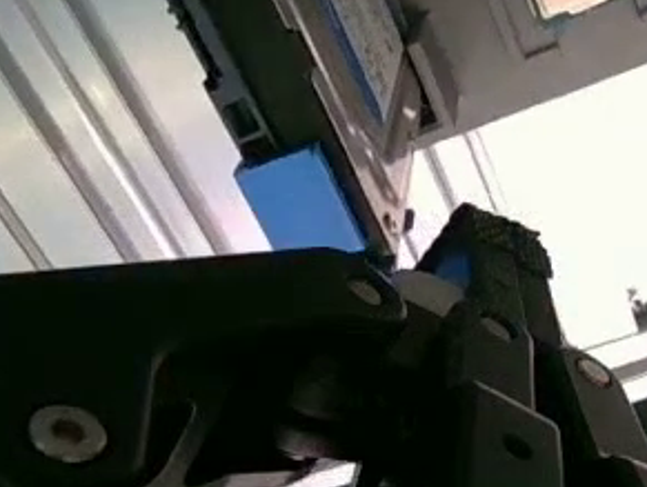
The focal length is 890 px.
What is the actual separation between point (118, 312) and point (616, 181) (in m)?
0.30

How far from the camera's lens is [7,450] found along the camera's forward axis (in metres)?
0.07

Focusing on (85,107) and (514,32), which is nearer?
(514,32)

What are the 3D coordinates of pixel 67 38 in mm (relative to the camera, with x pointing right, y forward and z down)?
(-97, 361, -78)

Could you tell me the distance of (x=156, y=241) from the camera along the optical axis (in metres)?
0.40

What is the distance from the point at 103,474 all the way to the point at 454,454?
0.110 ft

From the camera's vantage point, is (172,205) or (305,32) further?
(172,205)

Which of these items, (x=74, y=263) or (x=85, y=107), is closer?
(x=85, y=107)

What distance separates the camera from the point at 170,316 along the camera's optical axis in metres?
0.09

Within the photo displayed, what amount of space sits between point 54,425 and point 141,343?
0.048 ft

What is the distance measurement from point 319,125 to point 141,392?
0.12 meters

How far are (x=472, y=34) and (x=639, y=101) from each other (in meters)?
0.07

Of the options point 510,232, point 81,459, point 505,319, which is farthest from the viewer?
point 510,232

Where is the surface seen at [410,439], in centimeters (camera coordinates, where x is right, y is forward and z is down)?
(1.0, 10.5, 2.4)

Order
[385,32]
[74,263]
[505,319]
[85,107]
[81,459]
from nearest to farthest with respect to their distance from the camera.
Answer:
[81,459], [505,319], [385,32], [85,107], [74,263]

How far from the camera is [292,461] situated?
0.11m

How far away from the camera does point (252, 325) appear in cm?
9.8

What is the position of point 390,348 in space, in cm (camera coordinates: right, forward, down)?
(0.9, 11.2, 1.3)

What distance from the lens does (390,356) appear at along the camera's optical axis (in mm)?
111

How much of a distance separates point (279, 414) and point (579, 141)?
27.0 cm

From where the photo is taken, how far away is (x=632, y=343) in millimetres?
384

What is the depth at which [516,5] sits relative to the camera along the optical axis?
1.021 feet

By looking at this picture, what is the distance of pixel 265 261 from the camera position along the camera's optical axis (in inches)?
4.28
